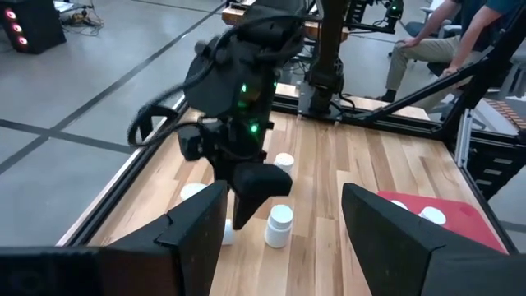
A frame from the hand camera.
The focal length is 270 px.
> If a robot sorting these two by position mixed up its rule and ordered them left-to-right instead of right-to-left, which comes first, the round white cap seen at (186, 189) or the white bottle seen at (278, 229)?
The round white cap
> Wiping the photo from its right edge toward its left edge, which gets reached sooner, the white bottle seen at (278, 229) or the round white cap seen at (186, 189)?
The white bottle
